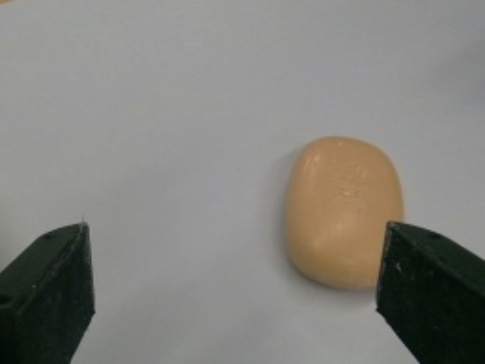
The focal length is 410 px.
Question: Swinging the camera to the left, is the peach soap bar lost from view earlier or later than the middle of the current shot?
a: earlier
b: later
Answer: a

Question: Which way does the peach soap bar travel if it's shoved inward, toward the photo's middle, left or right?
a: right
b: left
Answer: b

